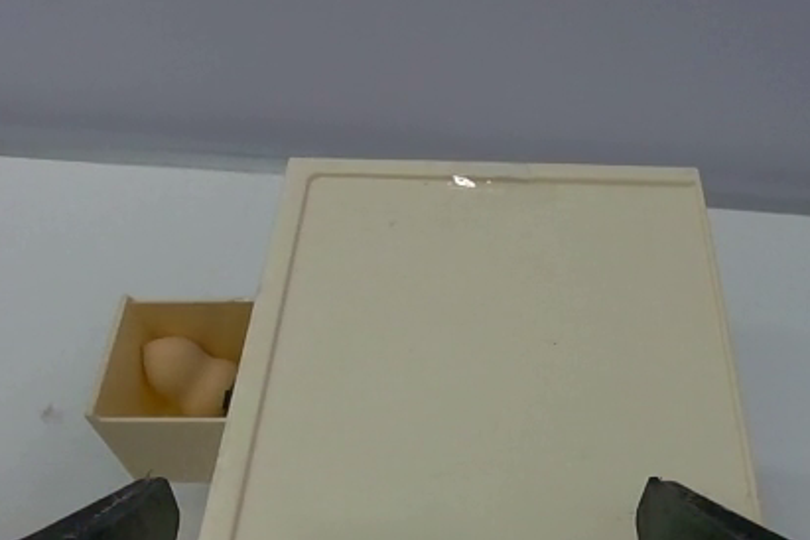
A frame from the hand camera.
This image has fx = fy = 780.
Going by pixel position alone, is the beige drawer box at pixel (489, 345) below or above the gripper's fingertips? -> The beige drawer box at pixel (489, 345) appears above the gripper's fingertips in the photo.
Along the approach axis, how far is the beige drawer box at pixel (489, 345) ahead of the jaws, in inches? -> 4.2 inches forward.
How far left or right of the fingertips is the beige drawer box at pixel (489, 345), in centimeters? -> Roughly 3.0 centimeters to the right.
